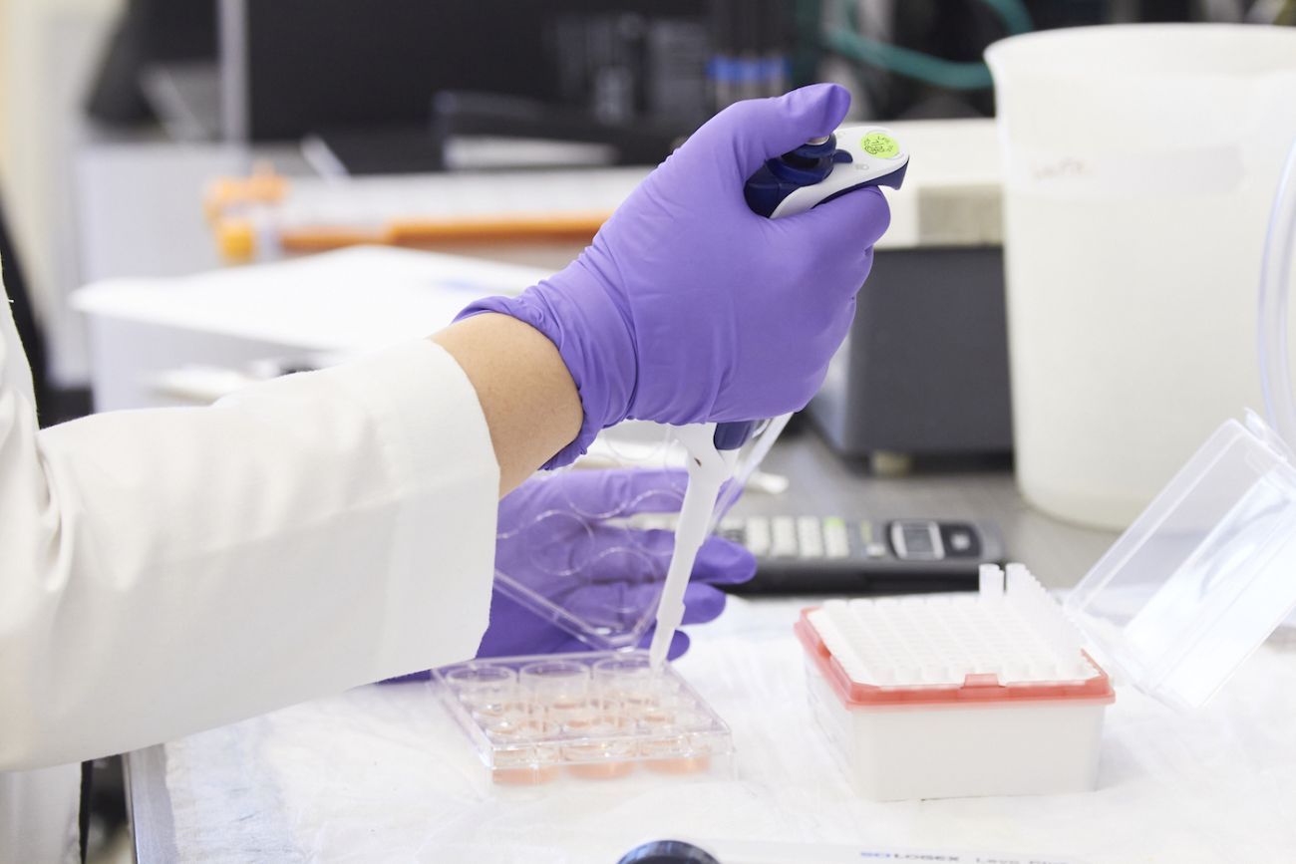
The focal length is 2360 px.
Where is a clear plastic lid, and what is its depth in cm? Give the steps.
Pixel: (607, 531)
Endpoints: (518, 601), (786, 418)
Apparent size = √((786 - 518)² + (601 - 418)²) = 325 px
Real size ≈ 12.8 cm
Depth = focal length × real size / apparent size = 2360 × 12.8 / 325 = 92.9 cm
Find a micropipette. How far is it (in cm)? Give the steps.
Pixel: (726, 440)
Endpoints: (648, 658), (846, 126)
Apparent size = √((846 - 648)² + (658 - 126)²) = 568 px
Real size ≈ 19.8 cm
Depth = focal length × real size / apparent size = 2360 × 19.8 / 568 = 82.3 cm
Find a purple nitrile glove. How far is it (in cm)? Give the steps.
Pixel: (709, 283)
Endpoints: (549, 461), (849, 104)
Apparent size = √((849 - 549)² + (461 - 104)²) = 466 px
Real size ≈ 16.1 cm
Depth = focal length × real size / apparent size = 2360 × 16.1 / 466 = 81.5 cm
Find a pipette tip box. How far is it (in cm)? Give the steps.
Pixel: (957, 692)
Endpoints: (807, 671), (1102, 710)
Apparent size = √((1102 - 807)² + (710 - 671)²) = 298 px
Real size ≈ 10.3 cm
Depth = focal length × real size / apparent size = 2360 × 10.3 / 298 = 81.6 cm
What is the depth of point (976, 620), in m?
0.871
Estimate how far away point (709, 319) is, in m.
0.810
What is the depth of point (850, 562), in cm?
102.1
